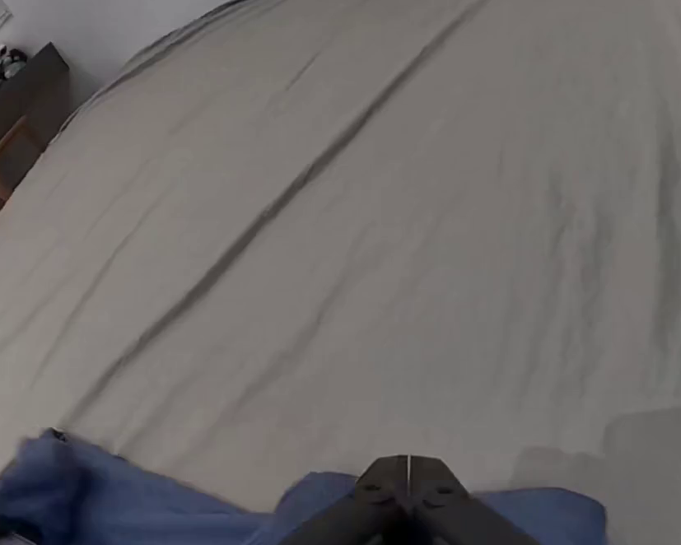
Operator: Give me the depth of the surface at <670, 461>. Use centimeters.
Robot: It's 17.0 cm away.
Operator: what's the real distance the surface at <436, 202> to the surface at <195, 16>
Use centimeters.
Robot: I get 136.0 cm.
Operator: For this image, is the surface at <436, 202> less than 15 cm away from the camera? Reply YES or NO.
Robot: NO.
